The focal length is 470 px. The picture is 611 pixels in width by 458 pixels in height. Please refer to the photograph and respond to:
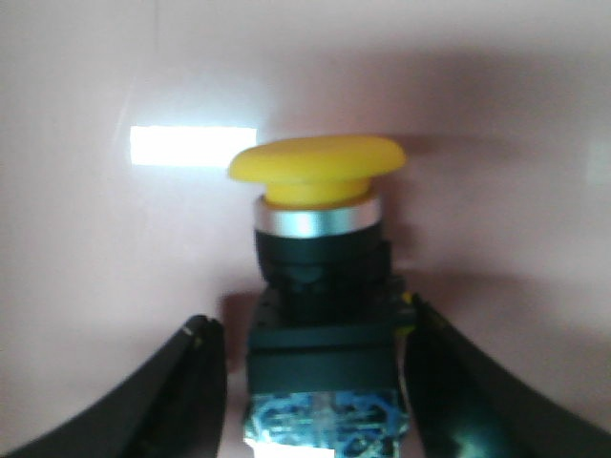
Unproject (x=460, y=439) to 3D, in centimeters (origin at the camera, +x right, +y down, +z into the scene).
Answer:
(2.7, 3.8, 8.1)

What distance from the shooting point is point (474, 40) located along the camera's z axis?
4.66 inches

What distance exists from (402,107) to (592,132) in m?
0.048

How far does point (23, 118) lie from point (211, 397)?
90mm

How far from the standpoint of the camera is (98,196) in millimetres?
132

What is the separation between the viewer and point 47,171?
5.16 inches

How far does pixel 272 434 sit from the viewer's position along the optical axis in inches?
4.14

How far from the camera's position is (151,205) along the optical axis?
13.1cm

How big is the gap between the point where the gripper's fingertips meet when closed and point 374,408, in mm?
21

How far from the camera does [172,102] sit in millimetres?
126

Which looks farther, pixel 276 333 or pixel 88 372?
pixel 88 372

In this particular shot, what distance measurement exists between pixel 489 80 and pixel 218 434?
11.0 centimetres

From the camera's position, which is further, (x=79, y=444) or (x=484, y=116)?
(x=484, y=116)

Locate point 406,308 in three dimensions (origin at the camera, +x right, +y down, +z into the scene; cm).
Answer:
(2.3, 2.0, 10.4)

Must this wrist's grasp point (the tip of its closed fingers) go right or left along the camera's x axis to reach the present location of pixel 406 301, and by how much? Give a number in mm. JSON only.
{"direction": "right", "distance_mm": 21}

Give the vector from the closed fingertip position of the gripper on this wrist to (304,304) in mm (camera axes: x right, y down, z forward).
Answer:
(-3, -13, -15)

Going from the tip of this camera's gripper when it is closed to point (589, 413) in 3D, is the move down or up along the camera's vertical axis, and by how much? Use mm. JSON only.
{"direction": "down", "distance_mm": 23}

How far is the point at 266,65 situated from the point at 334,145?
0.041 m

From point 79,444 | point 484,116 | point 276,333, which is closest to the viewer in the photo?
point 79,444

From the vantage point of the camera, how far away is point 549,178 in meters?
0.123

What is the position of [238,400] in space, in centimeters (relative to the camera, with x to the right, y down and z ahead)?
(-1.9, 5.4, 14.0)

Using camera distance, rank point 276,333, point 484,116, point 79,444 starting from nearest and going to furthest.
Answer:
point 79,444 → point 276,333 → point 484,116

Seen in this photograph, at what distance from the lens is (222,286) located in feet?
0.440

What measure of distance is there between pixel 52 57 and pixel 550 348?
156mm

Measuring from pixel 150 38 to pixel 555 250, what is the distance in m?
0.120

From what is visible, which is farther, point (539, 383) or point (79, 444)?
point (539, 383)

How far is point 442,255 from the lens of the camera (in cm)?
12.9
